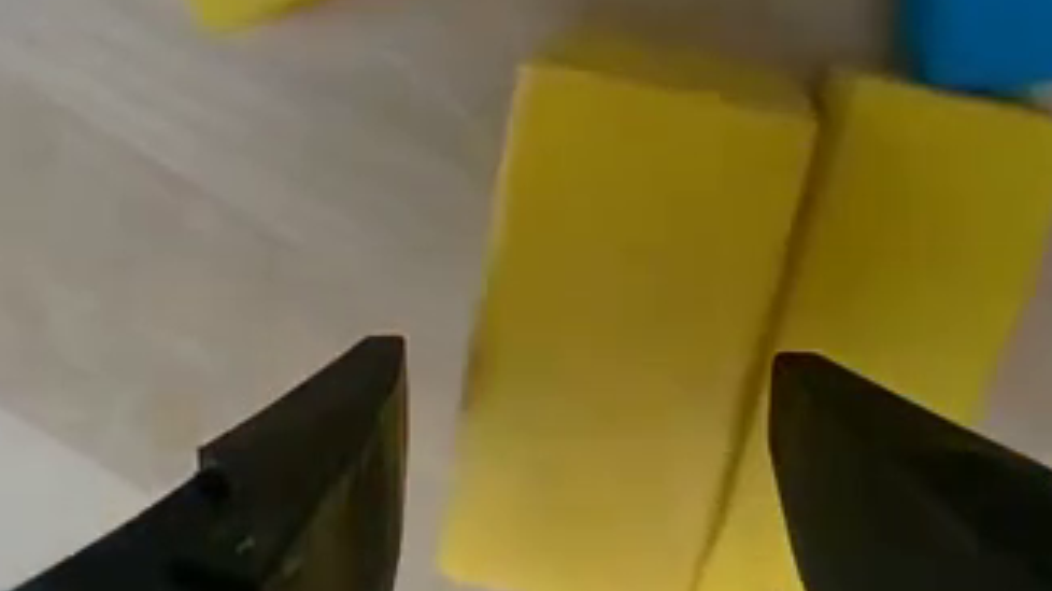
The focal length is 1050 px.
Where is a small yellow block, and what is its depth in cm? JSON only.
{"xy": [653, 172], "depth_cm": 10.2}
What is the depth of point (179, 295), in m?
0.146
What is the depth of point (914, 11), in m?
0.113
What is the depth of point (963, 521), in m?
0.070
